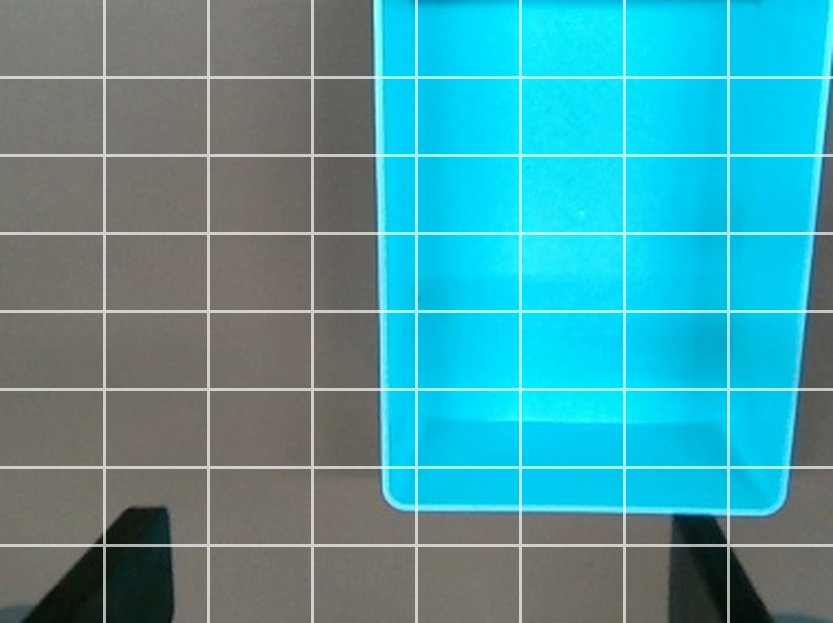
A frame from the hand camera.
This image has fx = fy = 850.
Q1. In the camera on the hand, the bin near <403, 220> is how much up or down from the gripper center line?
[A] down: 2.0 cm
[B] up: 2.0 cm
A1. B

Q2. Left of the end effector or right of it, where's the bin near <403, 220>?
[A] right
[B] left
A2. B

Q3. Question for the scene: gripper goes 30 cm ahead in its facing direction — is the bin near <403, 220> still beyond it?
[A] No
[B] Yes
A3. B

